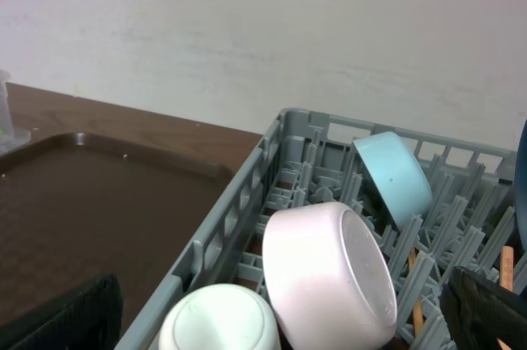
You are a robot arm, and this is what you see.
the white bowl at pixel (331, 289) side-to-side offset from the jaws (inches)	1.2 to the right
TCP advance needed to reach the white bowl at pixel (331, 289) (inches)	2.9
